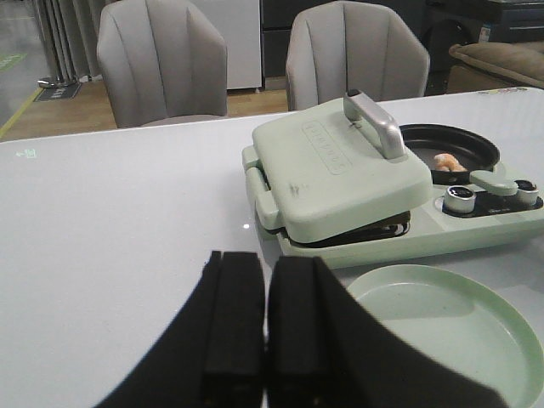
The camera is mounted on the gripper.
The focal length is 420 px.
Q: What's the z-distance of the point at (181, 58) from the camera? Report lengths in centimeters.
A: 167.2
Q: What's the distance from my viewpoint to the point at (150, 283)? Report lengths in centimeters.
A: 48.5
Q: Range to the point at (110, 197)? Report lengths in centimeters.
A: 65.2
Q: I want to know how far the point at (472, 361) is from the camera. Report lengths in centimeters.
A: 38.1
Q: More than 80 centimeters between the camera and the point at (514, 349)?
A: no
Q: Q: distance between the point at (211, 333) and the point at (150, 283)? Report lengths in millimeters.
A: 434
